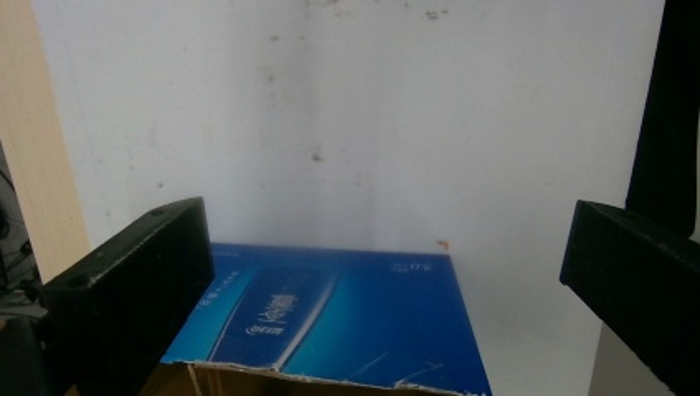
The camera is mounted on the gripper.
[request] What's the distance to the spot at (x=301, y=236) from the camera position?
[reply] 33.4cm
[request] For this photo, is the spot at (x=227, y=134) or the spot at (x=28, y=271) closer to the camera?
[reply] The spot at (x=227, y=134)
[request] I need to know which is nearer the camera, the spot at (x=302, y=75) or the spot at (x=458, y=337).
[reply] The spot at (x=458, y=337)
